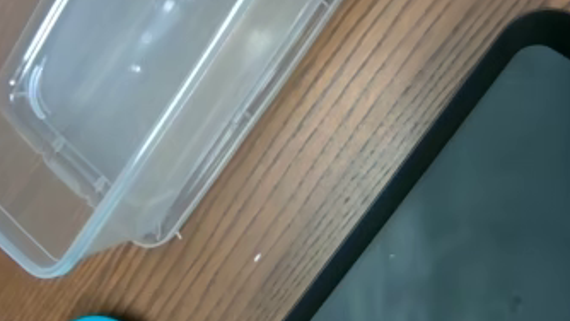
**Where along the depth axis is the spot at (478,297), counting from the camera? Answer in centimetres.**
31.0cm.

**Is the spot at (302,263) nearer the camera than the spot at (9,152) is? (Y/N)**
Y.

**How far is the spot at (156,222) from the spot at (149,156)? Answer in centimetres.**
10.4cm.

**I want to know how far the spot at (156,222) is from the camera. Answer in centimetres.**
36.6cm.

**Need to know the nearer one: the spot at (147,110) or the spot at (509,145).**
The spot at (509,145).

**Estimate the distance from the camera to the spot at (149,156). Answer in centimetres.**
27.3cm.

**Please compute the straight-line distance between the spot at (478,297) and the spot at (147,110). Answer in centimetres.**
24.3cm.

